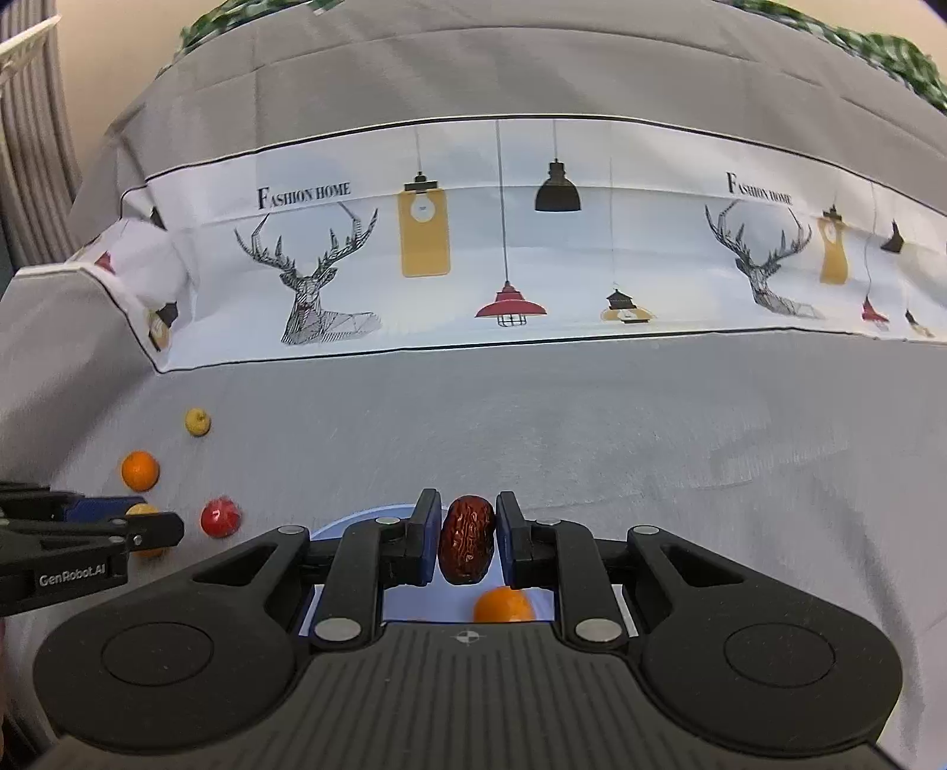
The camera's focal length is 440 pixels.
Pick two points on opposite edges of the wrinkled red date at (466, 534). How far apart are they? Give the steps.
Actual size ≈ 2.7 cm
Endpoints: (465, 584), (467, 495)
Size in pixels = √((467 - 465)² + (584 - 495)²) = 89 px
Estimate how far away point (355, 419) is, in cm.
40.2
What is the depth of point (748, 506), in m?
0.295
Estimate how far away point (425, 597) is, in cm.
26.5
